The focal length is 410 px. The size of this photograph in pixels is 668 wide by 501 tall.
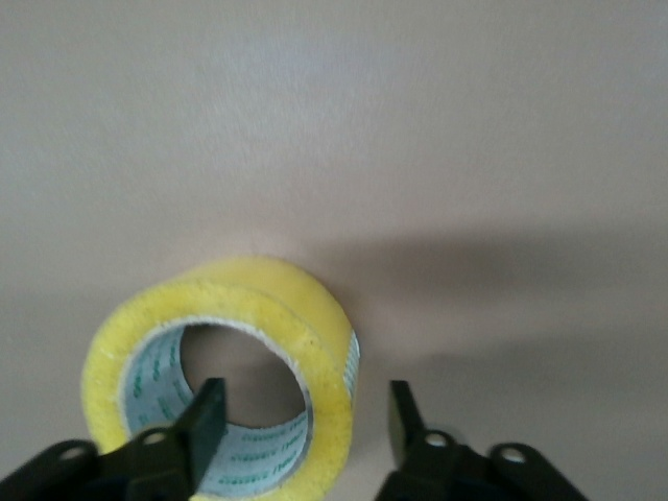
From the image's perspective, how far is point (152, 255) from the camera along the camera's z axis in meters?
0.203

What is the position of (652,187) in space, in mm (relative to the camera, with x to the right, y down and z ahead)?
(135, -28, 171)

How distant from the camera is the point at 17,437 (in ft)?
0.753

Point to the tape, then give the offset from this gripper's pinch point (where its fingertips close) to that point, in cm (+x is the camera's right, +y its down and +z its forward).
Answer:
(304, 314), offset (-0.1, -3.7, -1.7)

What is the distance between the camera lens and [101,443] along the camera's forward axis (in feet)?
0.523

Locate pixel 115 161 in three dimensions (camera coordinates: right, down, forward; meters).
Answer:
(-0.109, -0.045, 0.197)

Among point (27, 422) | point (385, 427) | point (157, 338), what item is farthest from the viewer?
point (27, 422)

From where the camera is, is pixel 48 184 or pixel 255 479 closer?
pixel 255 479

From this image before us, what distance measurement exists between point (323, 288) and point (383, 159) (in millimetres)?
66

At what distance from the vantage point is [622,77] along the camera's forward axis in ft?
0.545

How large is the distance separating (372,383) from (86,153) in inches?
7.16

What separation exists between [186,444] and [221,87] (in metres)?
0.150

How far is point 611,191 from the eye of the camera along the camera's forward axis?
0.569 feet

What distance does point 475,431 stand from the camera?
0.198 m

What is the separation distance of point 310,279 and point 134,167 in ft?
0.337

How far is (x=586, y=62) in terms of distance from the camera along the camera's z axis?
0.547 ft

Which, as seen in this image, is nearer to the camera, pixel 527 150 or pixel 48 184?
pixel 527 150

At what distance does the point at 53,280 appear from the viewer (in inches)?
8.33
